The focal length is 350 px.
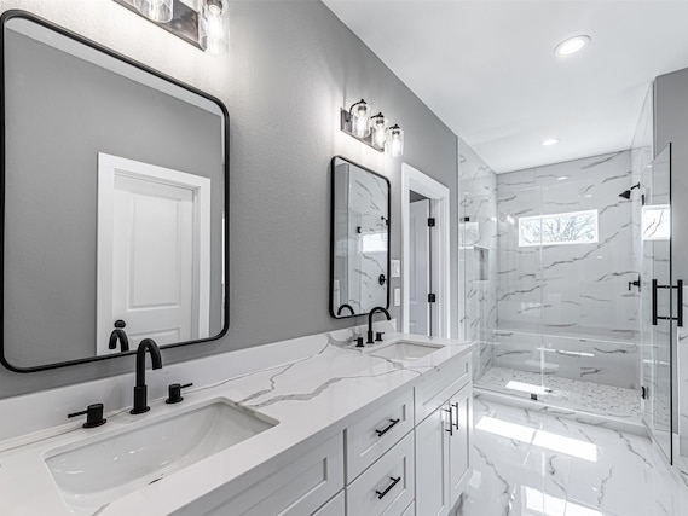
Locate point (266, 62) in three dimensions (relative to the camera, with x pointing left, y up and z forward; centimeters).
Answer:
(32, 80, 143)

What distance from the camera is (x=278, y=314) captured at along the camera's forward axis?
1.46 m

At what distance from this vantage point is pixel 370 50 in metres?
2.11

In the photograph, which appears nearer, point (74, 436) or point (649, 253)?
point (74, 436)

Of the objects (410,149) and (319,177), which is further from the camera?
(410,149)

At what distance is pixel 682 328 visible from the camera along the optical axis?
2.30 meters

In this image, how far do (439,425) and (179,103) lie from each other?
1616mm

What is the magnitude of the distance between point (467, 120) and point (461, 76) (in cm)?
70

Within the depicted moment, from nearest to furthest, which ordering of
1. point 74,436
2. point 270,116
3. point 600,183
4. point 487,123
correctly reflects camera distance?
point 74,436 < point 270,116 < point 487,123 < point 600,183

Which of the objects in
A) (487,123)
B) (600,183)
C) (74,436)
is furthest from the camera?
(600,183)

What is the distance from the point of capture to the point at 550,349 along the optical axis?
3.98m

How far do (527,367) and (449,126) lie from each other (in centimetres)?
286

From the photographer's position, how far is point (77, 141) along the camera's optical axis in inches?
35.6

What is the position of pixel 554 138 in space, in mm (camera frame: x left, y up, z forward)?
(-2068, 1176, 3423)

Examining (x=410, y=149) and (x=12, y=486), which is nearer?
(x=12, y=486)

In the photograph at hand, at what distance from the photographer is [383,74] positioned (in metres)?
2.24

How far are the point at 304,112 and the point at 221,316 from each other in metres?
0.99

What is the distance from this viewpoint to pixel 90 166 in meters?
0.92

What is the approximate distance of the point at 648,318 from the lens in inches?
104

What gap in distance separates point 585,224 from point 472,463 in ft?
10.3

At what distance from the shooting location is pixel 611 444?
2.56 metres

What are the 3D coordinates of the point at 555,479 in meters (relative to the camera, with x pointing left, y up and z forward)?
(-1.30, -1.36, 2.14)

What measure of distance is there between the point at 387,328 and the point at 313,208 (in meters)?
0.95
